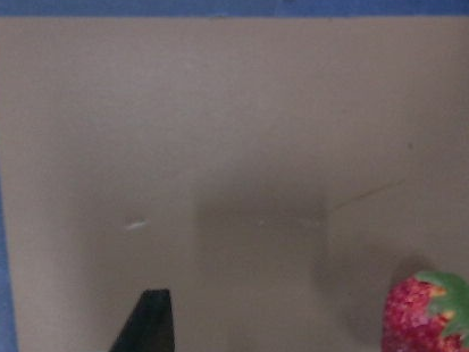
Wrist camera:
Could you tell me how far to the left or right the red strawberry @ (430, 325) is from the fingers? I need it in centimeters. 3.1 cm right
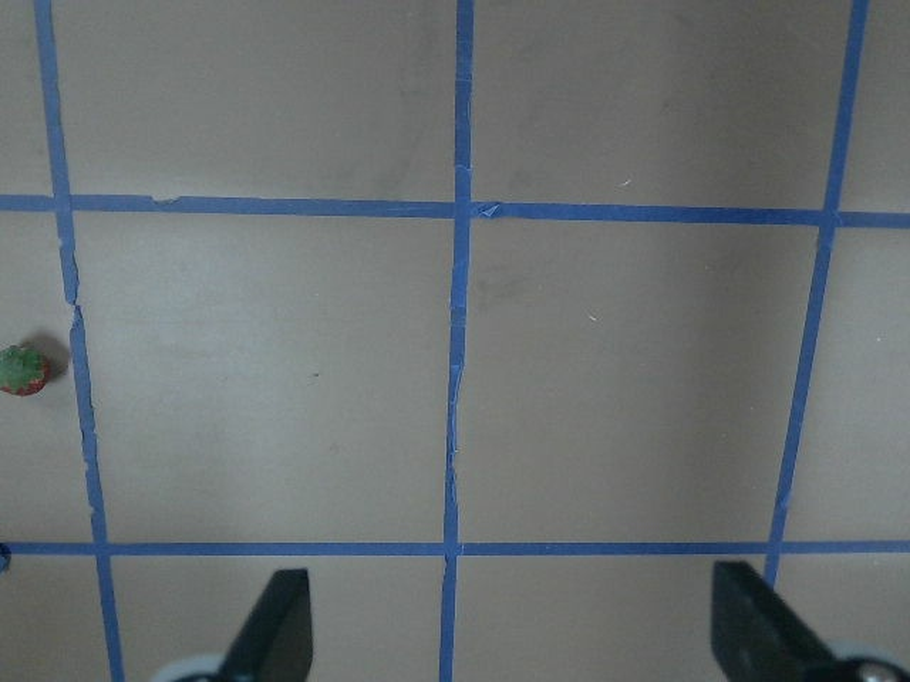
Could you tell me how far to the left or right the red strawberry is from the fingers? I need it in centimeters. 27.7 cm left
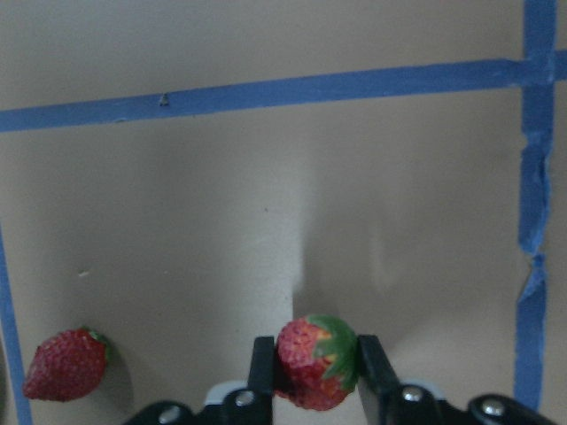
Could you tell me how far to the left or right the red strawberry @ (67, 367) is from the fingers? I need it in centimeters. 10.4 cm left
